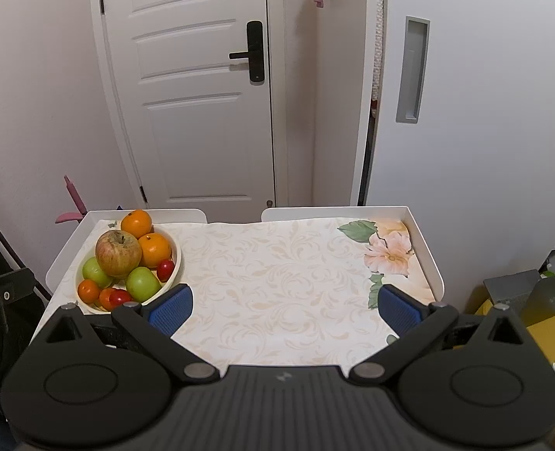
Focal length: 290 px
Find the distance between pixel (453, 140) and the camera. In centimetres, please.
49 centimetres

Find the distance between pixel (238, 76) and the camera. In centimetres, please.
113 centimetres

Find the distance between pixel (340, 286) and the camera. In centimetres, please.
42 centimetres

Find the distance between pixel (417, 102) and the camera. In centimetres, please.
44 centimetres

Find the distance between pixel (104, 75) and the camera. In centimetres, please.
107 centimetres

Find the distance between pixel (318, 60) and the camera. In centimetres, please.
95 centimetres

